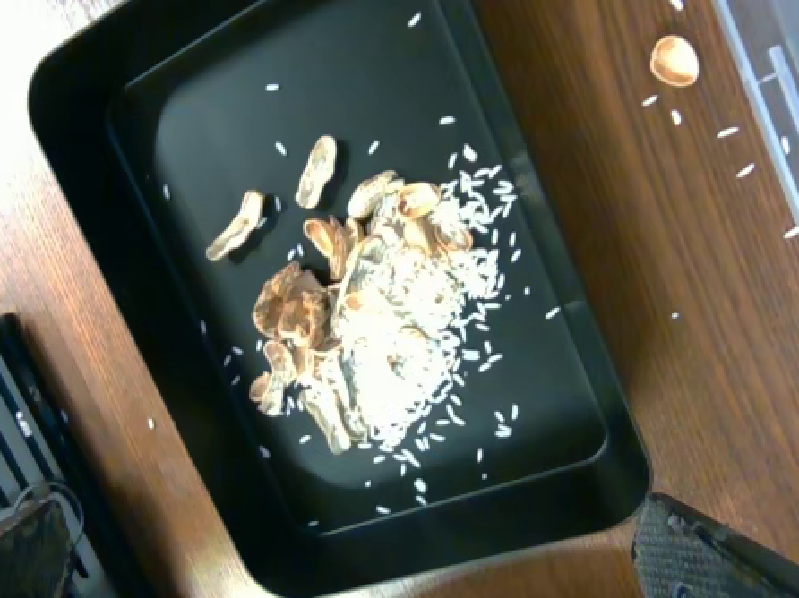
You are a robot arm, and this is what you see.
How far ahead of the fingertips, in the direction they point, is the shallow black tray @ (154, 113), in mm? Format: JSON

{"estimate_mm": 223}

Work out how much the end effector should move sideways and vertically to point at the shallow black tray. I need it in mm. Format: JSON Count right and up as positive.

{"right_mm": -97, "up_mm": 40}

